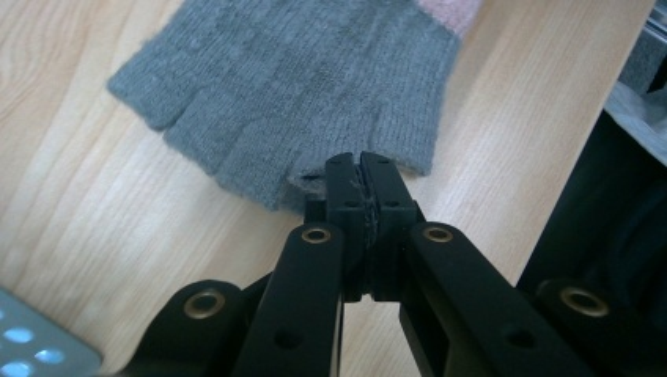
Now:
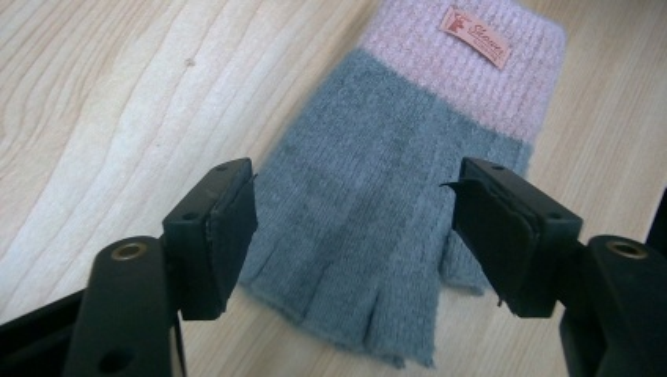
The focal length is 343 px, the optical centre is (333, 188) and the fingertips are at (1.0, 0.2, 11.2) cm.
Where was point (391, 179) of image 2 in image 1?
[325, 40]
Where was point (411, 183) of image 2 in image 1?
[345, 48]
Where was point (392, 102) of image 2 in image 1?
out of view
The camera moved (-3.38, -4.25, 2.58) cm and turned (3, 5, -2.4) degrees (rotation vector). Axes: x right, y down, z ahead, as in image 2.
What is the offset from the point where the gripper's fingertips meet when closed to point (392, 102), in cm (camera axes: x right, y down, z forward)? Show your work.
Same point in image 1: out of view, so can't triangulate
Depth by eye ≈ 15.2 cm
Right of the camera = (x - centre x) * depth / focal length = (392 - 333) * 15.2 / 343 = 2.6 cm
Down from the camera = (y - centre y) * depth / focal length = (102 - 188) * 15.2 / 343 = -3.8 cm
Offset = (right, down, depth) - fingertips = (2.6, -3.8, 15.2) - (1.0, 0.2, 11.2) = (1.6, -4.0, 4.0) cm
Between the fingers? no
